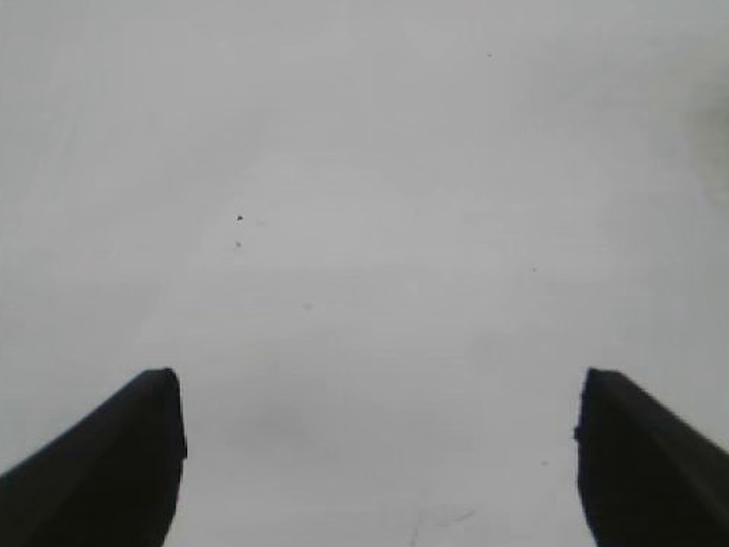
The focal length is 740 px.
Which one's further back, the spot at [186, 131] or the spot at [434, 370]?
the spot at [186, 131]

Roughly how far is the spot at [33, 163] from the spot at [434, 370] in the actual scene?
28.7cm

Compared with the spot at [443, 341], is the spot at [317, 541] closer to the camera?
yes

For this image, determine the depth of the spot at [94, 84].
51.4cm

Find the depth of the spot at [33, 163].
47.5cm

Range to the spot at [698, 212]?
43.1cm

